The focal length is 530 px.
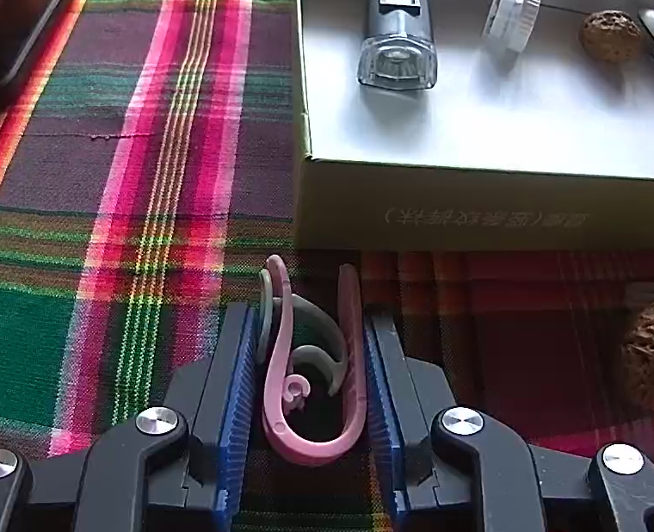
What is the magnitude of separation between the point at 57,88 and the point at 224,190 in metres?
0.080

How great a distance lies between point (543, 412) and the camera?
5.04 inches

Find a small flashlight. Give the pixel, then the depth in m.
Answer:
(396,27), 0.165 m

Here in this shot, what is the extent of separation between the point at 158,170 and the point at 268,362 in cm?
7.2

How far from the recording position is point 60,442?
11.1 cm

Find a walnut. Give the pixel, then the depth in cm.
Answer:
[611,35], 19.1 cm

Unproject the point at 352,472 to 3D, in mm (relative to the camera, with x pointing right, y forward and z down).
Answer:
(6, 117, 48)

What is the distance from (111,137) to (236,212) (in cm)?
5.1

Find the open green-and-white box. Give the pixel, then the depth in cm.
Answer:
(566, 216), 13.4 cm

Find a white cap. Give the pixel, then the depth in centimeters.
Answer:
(512, 14), 18.2 centimeters

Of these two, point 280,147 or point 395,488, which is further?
point 280,147

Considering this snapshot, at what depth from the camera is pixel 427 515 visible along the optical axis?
0.071m

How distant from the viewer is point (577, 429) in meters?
0.126

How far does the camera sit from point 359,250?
5.71 inches

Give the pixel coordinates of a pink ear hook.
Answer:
(308, 448)

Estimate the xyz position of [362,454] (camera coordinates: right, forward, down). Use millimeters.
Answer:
(9, 120, 45)

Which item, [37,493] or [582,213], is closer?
[37,493]

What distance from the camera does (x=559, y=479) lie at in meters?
0.073

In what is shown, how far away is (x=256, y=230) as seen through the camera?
14.6cm

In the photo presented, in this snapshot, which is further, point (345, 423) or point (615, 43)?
point (615, 43)

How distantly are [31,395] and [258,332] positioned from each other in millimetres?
60

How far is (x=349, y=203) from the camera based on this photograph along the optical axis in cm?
12.6
